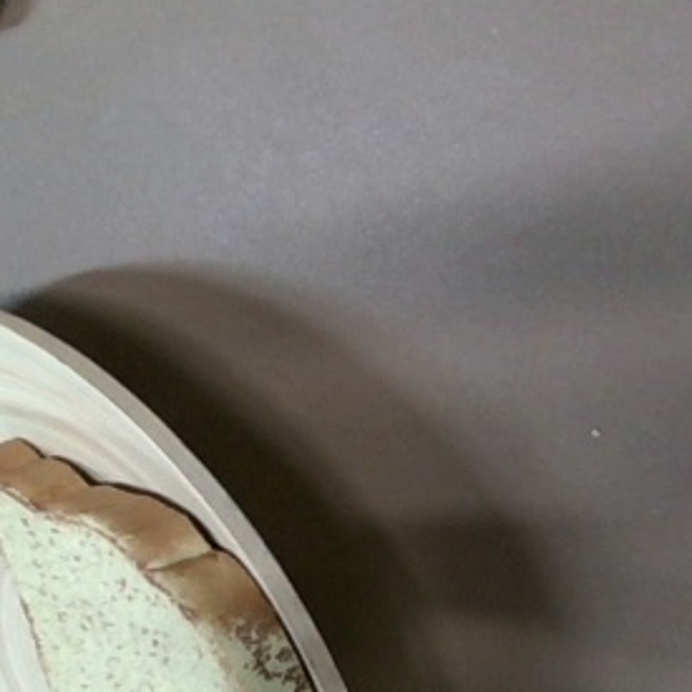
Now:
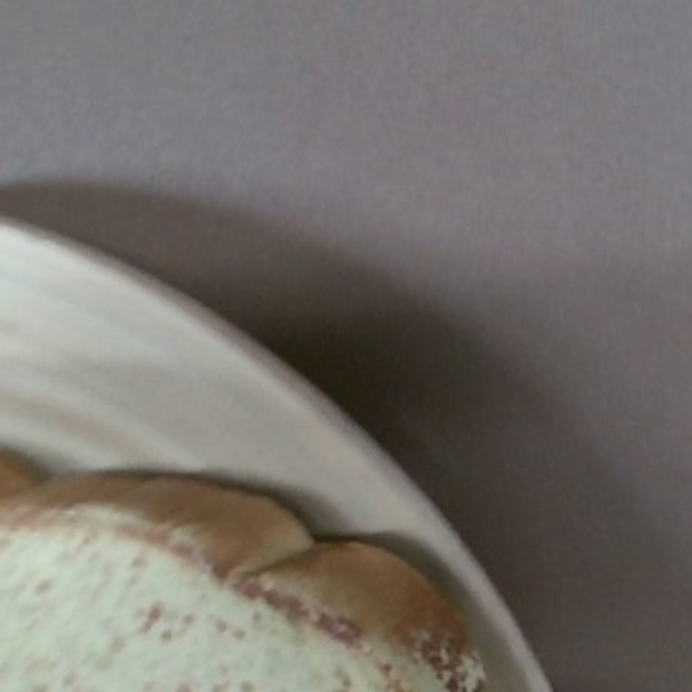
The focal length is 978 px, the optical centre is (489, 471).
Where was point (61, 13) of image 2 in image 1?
[126, 168]
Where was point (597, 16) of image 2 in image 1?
[435, 186]
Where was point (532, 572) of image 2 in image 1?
[417, 562]
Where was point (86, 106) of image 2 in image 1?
[142, 228]
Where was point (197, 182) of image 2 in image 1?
[206, 281]
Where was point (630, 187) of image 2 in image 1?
[462, 305]
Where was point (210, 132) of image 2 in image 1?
[211, 249]
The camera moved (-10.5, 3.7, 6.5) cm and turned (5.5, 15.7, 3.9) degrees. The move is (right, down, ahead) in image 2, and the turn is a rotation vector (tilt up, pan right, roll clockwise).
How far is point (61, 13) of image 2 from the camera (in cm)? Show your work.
Same point in image 1: (126, 168)
Lens distortion: small
With the camera's turn undone = (126, 168) rotated by (-5.5, -15.7, -3.9) degrees = (-229, 267)
Parallax in x = -229 - 61 = -290 px
Pixels from centre = -229 - 489 = -718 px
Depth = (focal length · move right - pixels from centre · move ahead) / parallax = (978 · (-10.5) - (-718) · 6.5) / (-290) = (-10269 - (-4667)) / (-290) = -5602 / (-290) = 19.3 cm
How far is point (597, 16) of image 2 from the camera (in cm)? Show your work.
Same point in image 1: (435, 186)
Lens distortion: small
With the camera's turn undone = (435, 186) rotated by (-5.5, -15.7, -3.9) degrees = (142, 287)
Parallax in x = 142 - 597 = -455 px
Pixels from centre = 142 - 489 = -347 px
Depth = (focal length · move right - pixels from centre · move ahead) / parallax = (978 · (-10.5) - (-347) · 6.5) / (-455) = (-10269 - (-2255.5)) / (-455) = -8013.5 / (-455) = 17.6 cm
